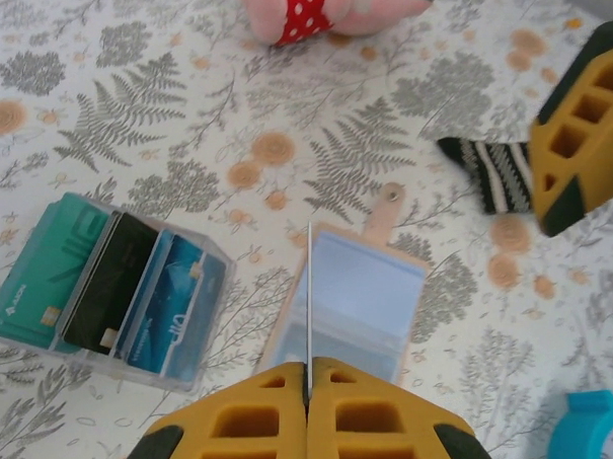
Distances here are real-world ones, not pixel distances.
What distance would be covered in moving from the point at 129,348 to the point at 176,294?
47 millimetres

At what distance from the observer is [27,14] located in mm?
417

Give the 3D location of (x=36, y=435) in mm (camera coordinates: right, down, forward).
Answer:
(-181, 138, 261)

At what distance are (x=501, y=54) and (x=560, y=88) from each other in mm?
405

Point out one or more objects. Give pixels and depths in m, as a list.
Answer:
- card holder (363,298): 0.320 m

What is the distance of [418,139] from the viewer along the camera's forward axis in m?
0.41

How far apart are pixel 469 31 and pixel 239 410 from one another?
0.55m

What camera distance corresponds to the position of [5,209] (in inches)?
12.75

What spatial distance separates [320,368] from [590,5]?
691 millimetres

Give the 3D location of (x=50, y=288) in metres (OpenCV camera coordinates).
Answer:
(-0.161, 0.037, 0.245)

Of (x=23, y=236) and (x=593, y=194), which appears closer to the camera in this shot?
(x=593, y=194)

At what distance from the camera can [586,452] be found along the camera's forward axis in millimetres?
267

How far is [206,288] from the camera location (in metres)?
0.29

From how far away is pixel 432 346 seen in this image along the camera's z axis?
32.1 centimetres

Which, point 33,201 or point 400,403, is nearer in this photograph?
point 400,403

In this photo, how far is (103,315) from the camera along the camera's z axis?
24.9 centimetres

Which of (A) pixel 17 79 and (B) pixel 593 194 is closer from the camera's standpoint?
(B) pixel 593 194

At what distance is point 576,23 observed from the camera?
1.737ft
